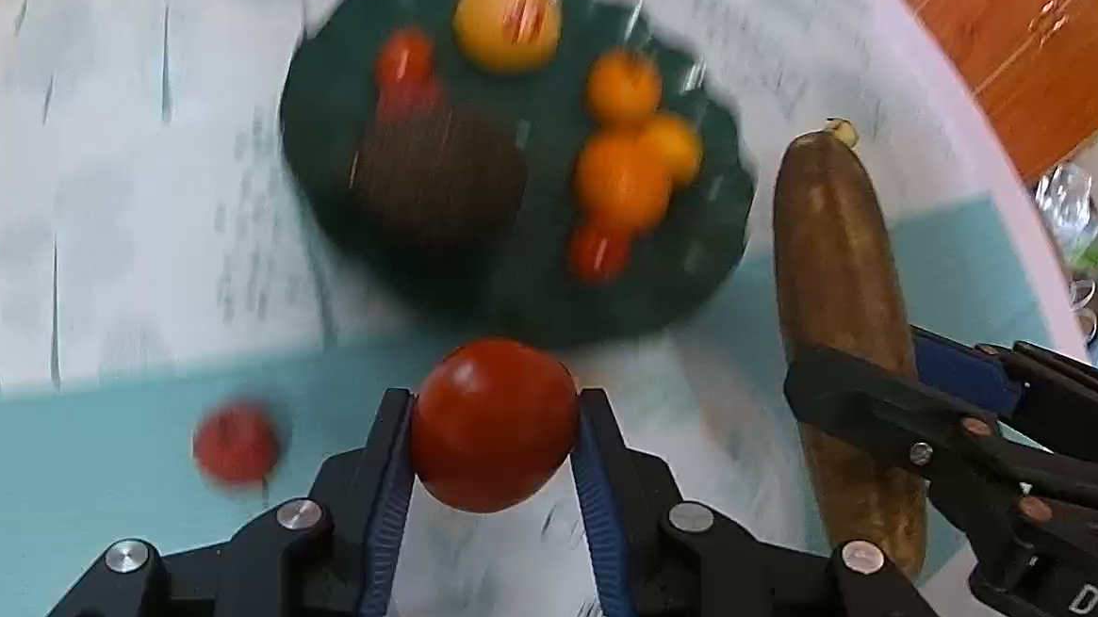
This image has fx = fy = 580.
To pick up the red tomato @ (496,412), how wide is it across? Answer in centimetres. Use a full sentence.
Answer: The estimated width of the red tomato @ (496,412) is 3.3 centimetres.
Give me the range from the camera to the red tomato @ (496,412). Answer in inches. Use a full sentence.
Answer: The z-distance from the camera to the red tomato @ (496,412) is 4.2 inches.
